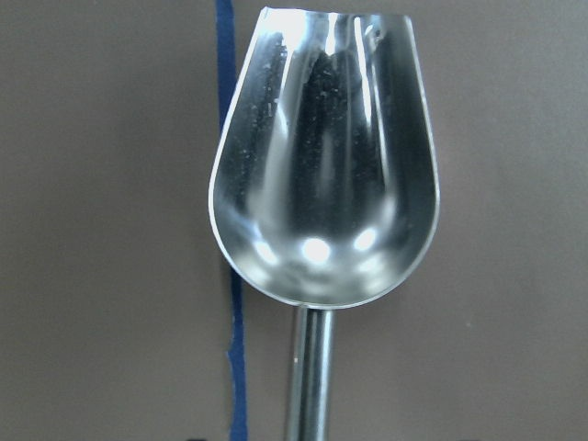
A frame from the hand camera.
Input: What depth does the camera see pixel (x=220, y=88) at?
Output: Approximately 8.9 in
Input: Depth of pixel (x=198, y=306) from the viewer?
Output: Approximately 9.0 in
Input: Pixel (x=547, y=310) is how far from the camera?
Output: Approximately 8.6 in
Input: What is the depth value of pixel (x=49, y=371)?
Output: Approximately 9.2 in
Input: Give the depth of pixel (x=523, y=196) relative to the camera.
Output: Approximately 8.6 in
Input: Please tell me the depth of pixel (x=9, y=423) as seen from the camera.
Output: Approximately 9.3 in
